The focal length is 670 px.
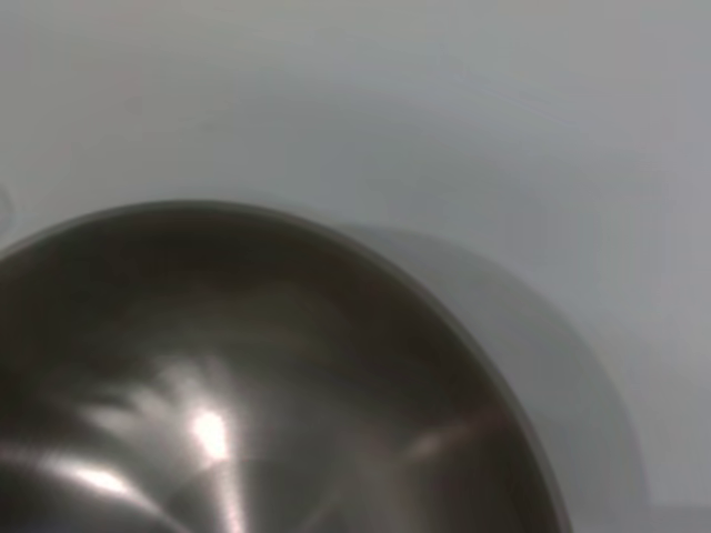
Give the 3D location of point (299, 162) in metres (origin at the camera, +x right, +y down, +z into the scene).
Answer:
(-0.029, -0.048, 0.303)

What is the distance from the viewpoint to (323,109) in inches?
12.26

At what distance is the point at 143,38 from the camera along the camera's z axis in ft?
1.09

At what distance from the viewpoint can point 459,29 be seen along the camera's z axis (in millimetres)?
307

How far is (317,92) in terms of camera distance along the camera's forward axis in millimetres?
314

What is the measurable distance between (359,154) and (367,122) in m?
0.02

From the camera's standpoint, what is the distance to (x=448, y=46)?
0.31 metres

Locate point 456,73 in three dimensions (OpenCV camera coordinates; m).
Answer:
(0.042, -0.087, 0.303)

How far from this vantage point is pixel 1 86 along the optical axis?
34.4cm

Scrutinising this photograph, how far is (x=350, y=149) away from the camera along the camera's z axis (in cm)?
30.4

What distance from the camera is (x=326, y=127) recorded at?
0.31 m

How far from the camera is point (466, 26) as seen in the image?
1.005ft

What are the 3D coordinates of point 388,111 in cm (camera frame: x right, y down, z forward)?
(1.1, -7.1, 30.6)
